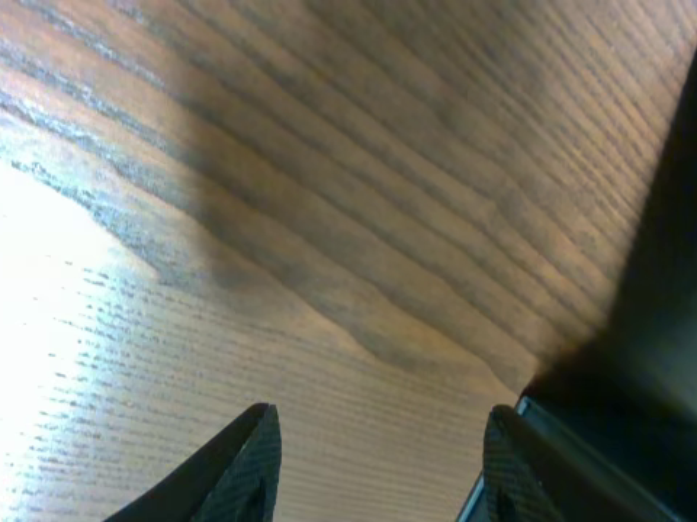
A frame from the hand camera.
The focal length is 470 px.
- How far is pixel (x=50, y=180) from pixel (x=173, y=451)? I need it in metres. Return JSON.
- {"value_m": 0.090}
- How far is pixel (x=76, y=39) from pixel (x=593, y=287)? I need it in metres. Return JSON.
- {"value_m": 0.203}
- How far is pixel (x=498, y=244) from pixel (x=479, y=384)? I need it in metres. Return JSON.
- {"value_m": 0.062}
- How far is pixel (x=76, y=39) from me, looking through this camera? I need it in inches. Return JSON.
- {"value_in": 4.4}
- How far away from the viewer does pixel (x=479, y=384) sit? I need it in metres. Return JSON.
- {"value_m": 0.196}
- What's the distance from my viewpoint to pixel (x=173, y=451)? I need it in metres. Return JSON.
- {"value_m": 0.155}
